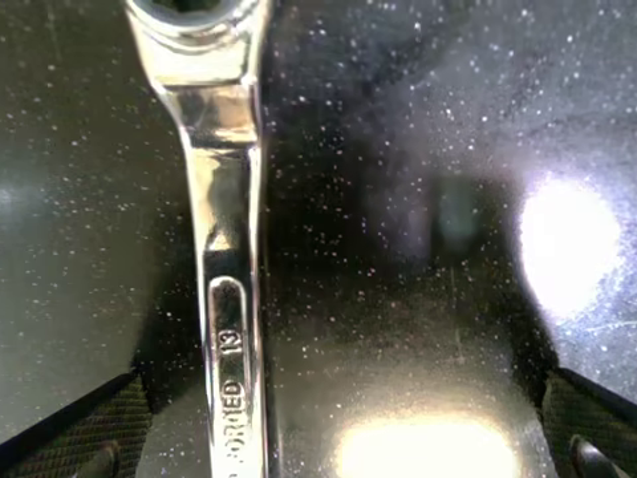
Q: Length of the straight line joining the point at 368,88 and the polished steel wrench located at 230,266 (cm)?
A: 4.2 centimeters
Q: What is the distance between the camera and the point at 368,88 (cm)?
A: 7.8 centimeters
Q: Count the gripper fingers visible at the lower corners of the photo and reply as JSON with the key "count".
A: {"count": 2}
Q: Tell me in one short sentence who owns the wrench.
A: I can't tell who owns the wrench from the photo.
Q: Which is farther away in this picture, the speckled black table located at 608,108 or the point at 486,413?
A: the point at 486,413
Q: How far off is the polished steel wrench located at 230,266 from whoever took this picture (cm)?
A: 8.4 centimeters
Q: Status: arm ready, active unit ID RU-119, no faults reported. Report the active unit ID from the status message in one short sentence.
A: The active unit ID is RU-119.
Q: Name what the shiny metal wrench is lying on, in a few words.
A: A speckled black surface
